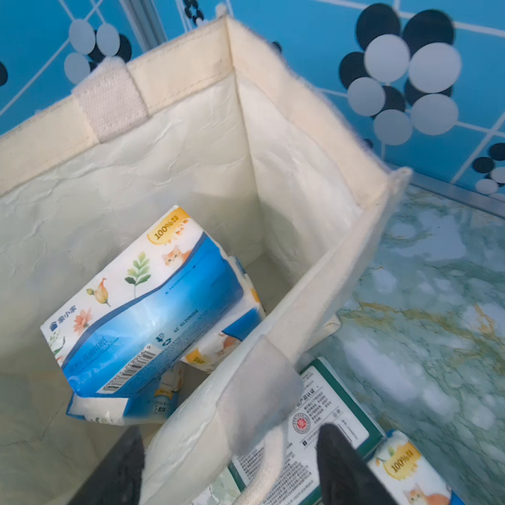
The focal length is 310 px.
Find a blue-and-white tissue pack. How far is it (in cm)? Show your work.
Position in the image: (121, 332)
Edge pixels: (68, 380), (218, 245)
Size in the image = √((218 − 68)² + (380 − 245)²) = 202 px
Actual size ≈ 13.2 cm
Depth = focal length × actual size / size in the image = 310 × 13.2 / 202 = 20.3 cm
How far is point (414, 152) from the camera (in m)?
0.45
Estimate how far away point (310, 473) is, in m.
0.29
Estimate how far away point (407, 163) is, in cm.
47.1
